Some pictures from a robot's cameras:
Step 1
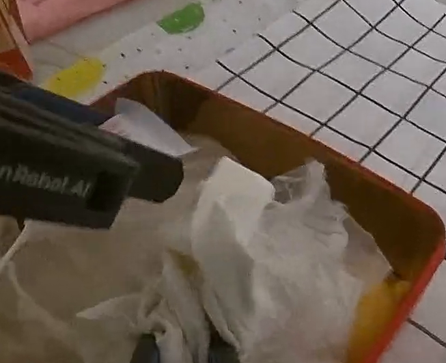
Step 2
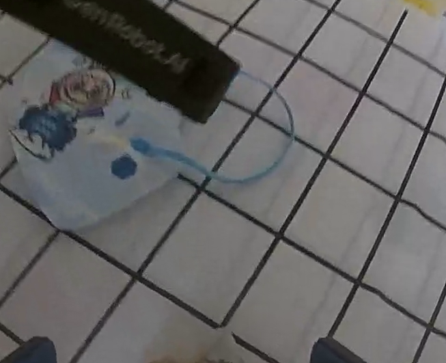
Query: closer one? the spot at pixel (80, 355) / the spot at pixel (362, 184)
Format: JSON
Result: {"estimate": "spot at pixel (80, 355)"}
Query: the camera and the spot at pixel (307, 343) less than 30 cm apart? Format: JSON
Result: {"estimate": true}
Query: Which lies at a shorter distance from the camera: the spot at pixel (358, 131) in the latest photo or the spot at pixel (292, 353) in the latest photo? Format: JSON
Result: {"estimate": "spot at pixel (292, 353) in the latest photo"}
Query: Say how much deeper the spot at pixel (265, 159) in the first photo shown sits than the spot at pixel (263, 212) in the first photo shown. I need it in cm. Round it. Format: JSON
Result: {"estimate_cm": 11}
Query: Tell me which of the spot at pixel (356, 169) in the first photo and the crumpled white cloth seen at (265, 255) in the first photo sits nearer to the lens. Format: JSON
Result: {"estimate": "crumpled white cloth seen at (265, 255) in the first photo"}
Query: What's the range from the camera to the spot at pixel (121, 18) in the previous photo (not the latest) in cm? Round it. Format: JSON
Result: {"estimate_cm": 45}
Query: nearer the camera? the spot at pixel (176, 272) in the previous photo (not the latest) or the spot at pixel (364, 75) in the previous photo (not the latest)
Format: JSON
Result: {"estimate": "spot at pixel (176, 272) in the previous photo (not the latest)"}
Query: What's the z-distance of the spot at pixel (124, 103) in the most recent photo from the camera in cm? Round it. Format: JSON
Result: {"estimate_cm": 22}
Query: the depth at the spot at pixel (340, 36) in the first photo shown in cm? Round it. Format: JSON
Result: {"estimate_cm": 41}
